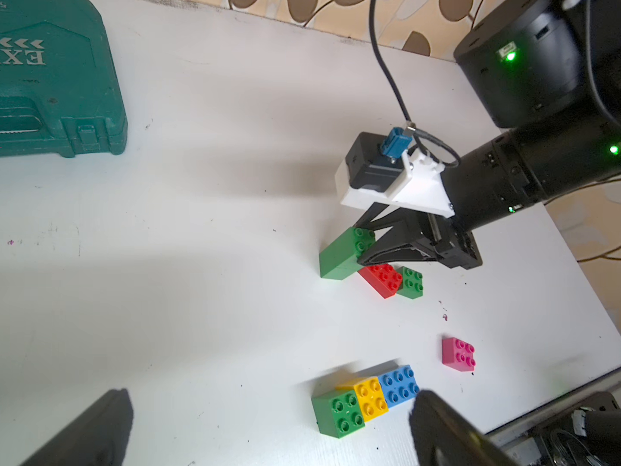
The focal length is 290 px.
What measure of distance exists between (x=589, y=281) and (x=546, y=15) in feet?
2.295

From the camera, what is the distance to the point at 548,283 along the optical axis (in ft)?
1.867

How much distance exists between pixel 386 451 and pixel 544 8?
0.370 meters

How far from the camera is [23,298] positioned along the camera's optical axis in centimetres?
22.3

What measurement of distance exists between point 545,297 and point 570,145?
1.370 feet

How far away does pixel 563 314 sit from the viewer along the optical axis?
0.550 meters

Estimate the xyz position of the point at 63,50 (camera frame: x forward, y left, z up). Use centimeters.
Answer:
(28.3, 26.7, 18.6)

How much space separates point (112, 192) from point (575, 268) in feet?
2.642

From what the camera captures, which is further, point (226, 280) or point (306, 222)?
point (306, 222)

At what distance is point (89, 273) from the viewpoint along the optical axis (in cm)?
25.5

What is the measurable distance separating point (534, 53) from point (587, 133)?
65mm

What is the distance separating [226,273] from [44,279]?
172mm

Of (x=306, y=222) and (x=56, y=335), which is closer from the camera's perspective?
(x=56, y=335)

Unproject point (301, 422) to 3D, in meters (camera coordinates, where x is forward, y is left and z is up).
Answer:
(0.288, 0.010, -0.180)

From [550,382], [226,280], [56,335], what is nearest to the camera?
[56,335]

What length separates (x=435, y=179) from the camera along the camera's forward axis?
26.5 centimetres

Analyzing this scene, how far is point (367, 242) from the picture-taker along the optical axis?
1.105ft

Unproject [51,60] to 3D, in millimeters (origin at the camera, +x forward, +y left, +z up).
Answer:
(271, 271, 169)

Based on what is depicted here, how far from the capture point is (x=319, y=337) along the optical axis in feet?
1.099

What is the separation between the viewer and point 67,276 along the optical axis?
0.246m

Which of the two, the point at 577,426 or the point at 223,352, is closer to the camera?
the point at 223,352

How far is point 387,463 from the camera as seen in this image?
31.1 cm

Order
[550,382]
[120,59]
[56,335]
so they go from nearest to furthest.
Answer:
[56,335] → [120,59] → [550,382]
